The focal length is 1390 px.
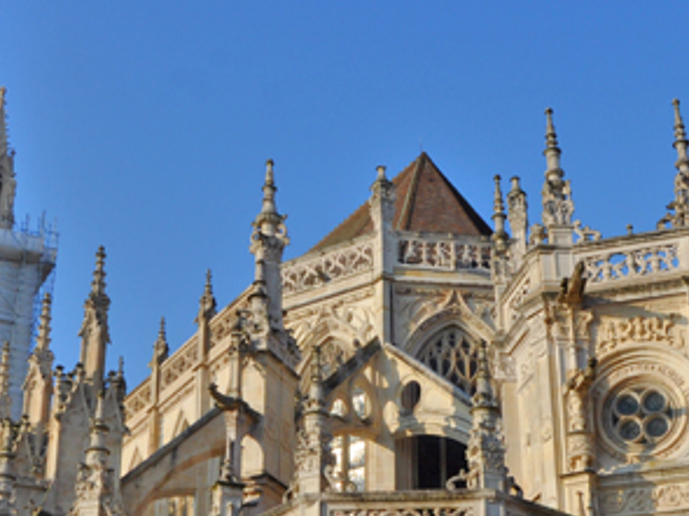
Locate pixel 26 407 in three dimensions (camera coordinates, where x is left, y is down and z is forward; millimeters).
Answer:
(8014, 3773, 34724)

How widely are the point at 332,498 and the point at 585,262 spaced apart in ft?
19.7

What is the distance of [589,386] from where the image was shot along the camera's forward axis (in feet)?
70.1

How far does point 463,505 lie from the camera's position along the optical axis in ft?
62.1

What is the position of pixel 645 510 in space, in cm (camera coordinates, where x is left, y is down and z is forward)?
(-444, 372, 2037)

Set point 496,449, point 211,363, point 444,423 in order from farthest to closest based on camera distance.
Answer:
point 211,363 > point 444,423 > point 496,449

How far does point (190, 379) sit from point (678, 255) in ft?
46.9

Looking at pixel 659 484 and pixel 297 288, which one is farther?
pixel 297 288

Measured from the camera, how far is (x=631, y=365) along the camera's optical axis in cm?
2154

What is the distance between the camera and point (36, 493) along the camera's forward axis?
27.7 metres

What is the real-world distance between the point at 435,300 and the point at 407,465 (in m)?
5.73

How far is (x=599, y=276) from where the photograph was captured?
22.1m

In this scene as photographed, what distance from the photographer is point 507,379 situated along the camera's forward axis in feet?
75.8

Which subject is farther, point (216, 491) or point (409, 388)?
point (409, 388)

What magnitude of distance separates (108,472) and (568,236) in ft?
26.9

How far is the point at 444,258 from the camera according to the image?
1265 inches

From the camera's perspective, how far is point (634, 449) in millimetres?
21014

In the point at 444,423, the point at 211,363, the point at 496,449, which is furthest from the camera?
the point at 211,363

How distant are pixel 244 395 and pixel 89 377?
689 cm

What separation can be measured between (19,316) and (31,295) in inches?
58.1

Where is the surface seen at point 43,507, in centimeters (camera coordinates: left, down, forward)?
(503, 417, 2287)

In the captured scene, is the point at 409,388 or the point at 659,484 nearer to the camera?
the point at 659,484

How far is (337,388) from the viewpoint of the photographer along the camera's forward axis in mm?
26167
